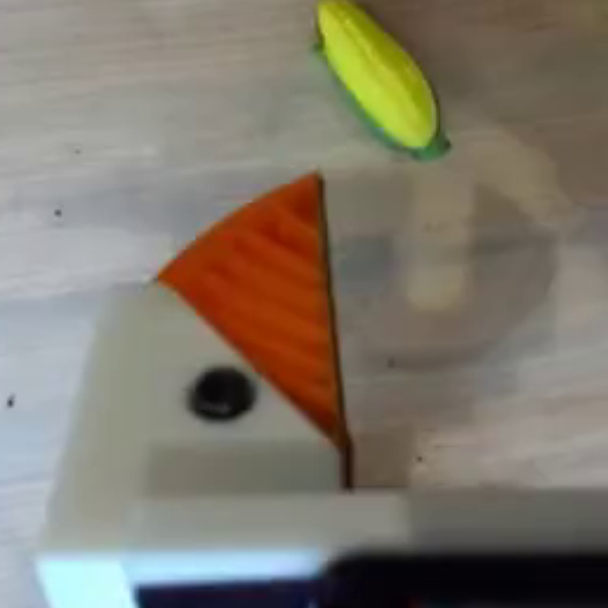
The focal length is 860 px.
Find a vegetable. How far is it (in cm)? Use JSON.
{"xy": [378, 76], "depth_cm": 39.8}
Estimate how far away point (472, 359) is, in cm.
43.4
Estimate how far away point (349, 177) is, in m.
0.438
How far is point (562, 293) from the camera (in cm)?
44.5
